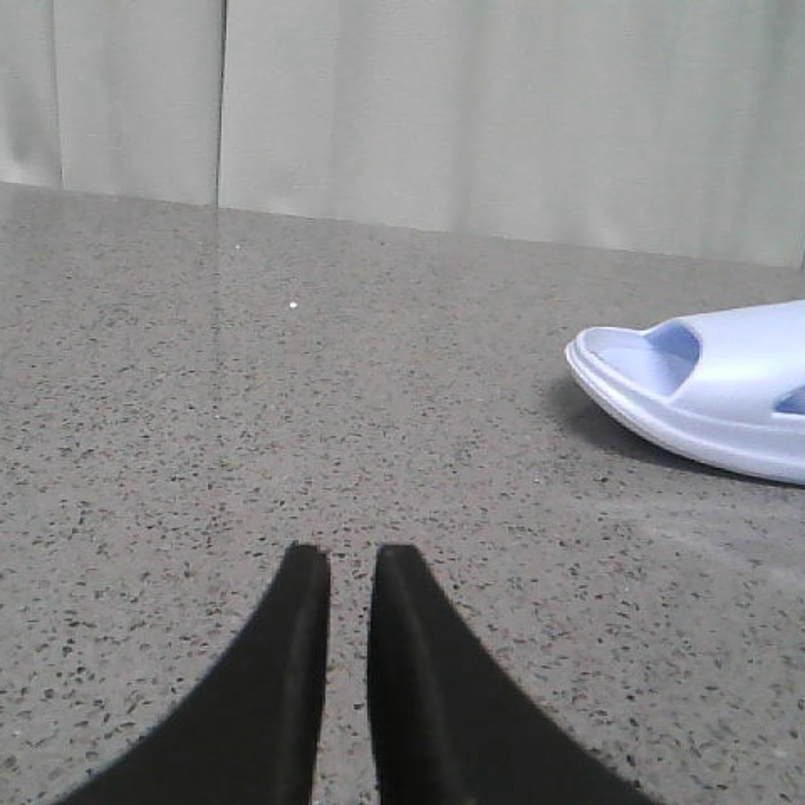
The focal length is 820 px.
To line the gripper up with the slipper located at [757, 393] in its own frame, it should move 0.154 meters right and 0.046 meters down.
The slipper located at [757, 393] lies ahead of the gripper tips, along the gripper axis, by 0.191 meters.
